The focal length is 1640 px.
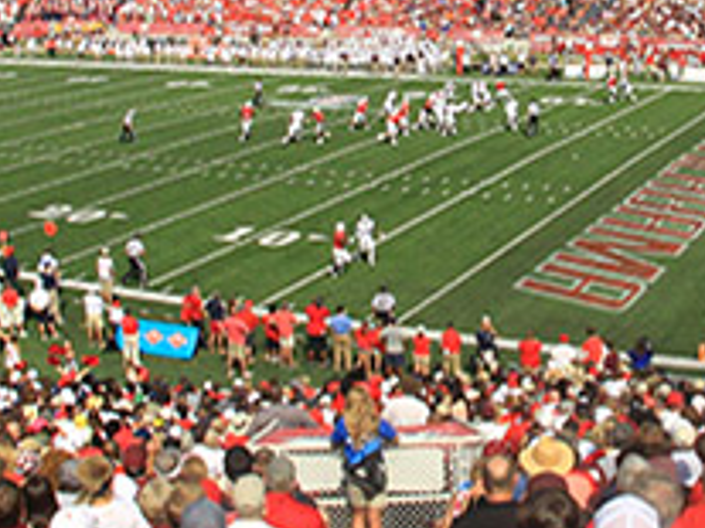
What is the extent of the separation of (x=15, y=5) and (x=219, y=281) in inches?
1977

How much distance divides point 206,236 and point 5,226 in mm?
4033

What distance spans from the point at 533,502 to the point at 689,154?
30.5 metres

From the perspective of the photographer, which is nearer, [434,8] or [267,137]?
[267,137]

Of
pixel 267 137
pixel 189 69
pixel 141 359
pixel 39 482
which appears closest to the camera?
pixel 39 482

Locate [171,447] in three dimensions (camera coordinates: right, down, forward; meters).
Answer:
(-1.31, 1.35, 12.20)

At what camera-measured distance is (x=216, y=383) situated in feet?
67.6

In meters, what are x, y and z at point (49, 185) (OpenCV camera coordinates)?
(-6.00, -1.57, 33.26)

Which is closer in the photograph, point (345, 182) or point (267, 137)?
point (345, 182)

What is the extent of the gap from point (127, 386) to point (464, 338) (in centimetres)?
469

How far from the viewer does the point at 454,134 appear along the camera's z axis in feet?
125

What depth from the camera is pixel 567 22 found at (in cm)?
5616

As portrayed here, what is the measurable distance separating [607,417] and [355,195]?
18.9 m

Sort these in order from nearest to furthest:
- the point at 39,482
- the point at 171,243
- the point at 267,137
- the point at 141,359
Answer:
1. the point at 39,482
2. the point at 141,359
3. the point at 171,243
4. the point at 267,137

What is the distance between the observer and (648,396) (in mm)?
13501

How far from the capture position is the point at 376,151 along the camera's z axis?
118 ft

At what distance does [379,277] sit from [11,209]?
912cm

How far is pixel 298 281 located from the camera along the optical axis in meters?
24.7

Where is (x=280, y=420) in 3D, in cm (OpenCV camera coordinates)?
(-54, 121, 1279)

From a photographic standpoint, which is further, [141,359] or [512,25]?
[512,25]

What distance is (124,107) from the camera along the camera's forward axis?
45091 mm

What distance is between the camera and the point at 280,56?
55.6 metres

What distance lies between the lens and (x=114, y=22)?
66.5 m
